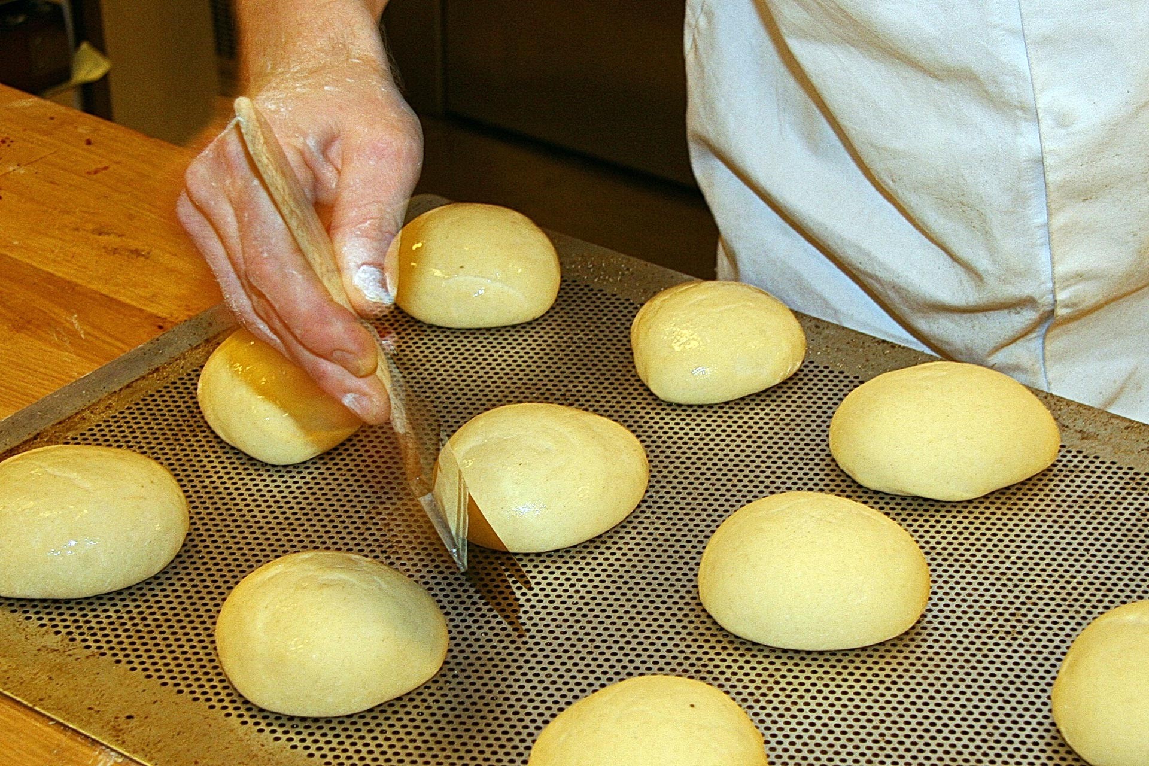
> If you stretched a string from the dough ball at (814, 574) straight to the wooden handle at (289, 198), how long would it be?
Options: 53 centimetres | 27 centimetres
27 centimetres
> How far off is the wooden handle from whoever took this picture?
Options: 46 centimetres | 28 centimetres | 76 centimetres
76 centimetres
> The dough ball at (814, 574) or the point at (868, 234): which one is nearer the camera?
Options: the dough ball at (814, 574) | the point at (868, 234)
the dough ball at (814, 574)
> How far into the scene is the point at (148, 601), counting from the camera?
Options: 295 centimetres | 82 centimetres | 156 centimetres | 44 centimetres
82 centimetres
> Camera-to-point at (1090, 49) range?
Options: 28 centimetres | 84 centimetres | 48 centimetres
84 centimetres
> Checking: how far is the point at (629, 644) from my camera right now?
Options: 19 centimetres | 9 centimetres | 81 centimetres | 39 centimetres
81 centimetres
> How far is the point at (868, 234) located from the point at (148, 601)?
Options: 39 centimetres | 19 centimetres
39 centimetres
